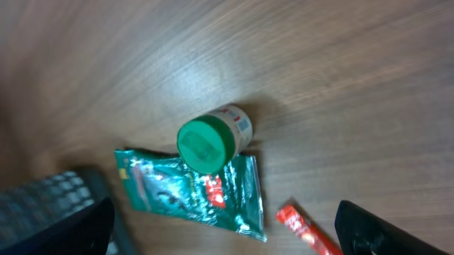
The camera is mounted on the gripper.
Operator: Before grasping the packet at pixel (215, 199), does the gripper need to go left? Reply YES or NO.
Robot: YES.
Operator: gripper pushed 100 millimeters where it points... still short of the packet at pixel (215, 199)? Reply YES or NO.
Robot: YES.
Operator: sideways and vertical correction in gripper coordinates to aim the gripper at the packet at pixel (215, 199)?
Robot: 17 millimeters left, 187 millimeters down.
